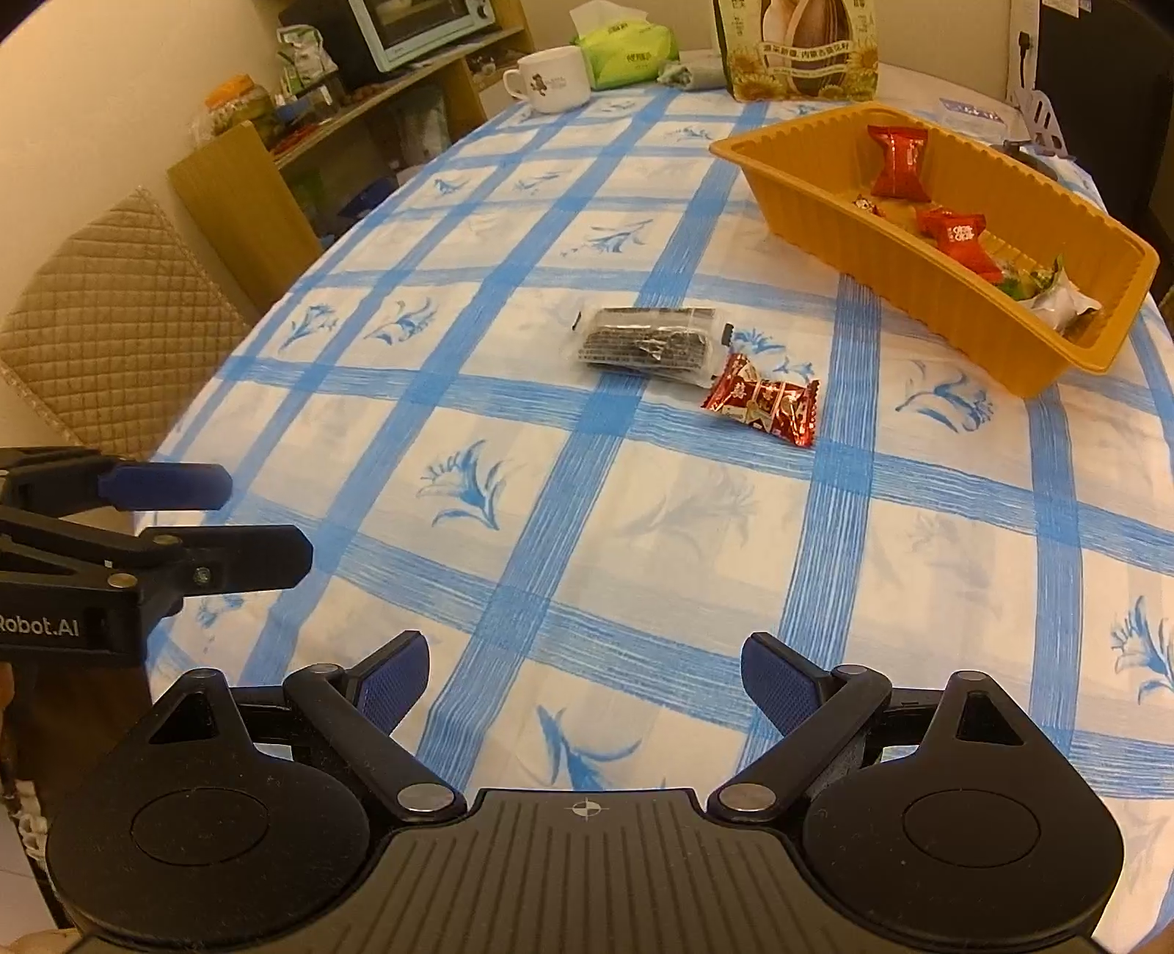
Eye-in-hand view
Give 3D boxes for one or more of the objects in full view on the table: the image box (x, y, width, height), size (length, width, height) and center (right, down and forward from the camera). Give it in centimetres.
1. clear plastic snack packet: [573, 307, 160, 81], [8.4, 4.3, 2.2], [3.3, -6.8, 28.7] cm

